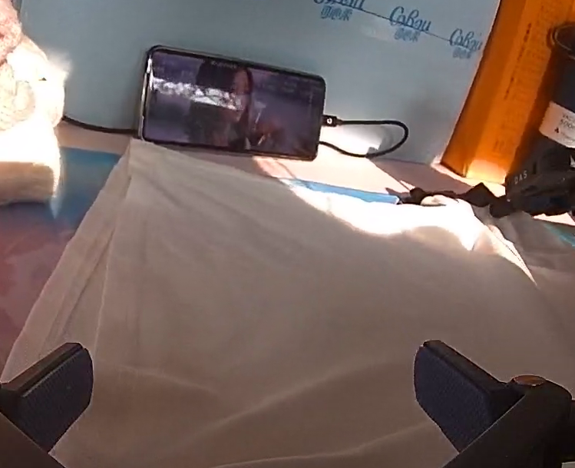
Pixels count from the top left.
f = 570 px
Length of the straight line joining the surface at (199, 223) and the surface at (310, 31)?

They're about 240 millimeters apart.

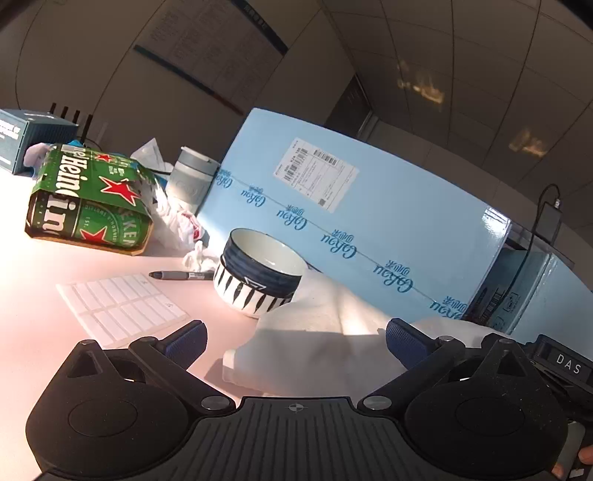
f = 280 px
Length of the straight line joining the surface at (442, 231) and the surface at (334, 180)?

They're about 172 millimeters apart.

